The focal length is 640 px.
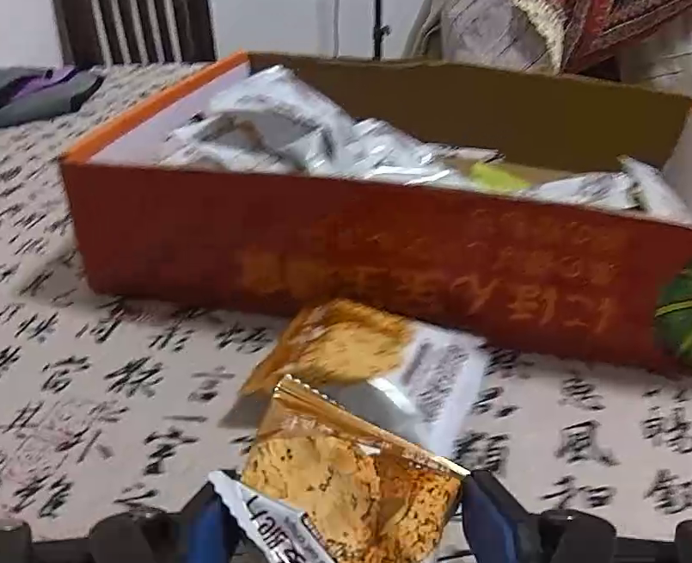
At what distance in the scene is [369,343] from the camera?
8.94 inches

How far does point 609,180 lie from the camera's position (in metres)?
0.275

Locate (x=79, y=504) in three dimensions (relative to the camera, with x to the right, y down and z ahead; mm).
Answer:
(-90, 73, 192)

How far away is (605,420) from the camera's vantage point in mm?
224

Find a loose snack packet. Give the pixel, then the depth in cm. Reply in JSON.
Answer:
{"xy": [379, 359], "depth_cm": 21.9}

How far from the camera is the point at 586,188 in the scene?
0.274 meters

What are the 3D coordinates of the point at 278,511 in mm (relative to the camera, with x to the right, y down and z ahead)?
(-14, 47, 125)

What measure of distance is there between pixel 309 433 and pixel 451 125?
33.7 centimetres

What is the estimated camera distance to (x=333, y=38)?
1817 millimetres

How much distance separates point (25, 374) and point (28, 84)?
0.511m

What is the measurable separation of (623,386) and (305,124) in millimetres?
182

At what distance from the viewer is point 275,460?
14.6 cm

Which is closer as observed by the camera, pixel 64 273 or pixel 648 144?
pixel 64 273

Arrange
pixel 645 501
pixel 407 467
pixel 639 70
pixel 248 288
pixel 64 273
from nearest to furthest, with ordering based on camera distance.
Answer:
pixel 407 467, pixel 645 501, pixel 248 288, pixel 64 273, pixel 639 70

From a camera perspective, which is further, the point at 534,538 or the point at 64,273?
the point at 64,273

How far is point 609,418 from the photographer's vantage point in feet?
0.739

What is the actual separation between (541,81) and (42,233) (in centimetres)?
33.8

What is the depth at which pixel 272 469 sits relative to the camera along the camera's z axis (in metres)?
0.144

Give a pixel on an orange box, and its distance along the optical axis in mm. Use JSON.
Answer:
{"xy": [439, 264], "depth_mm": 245}
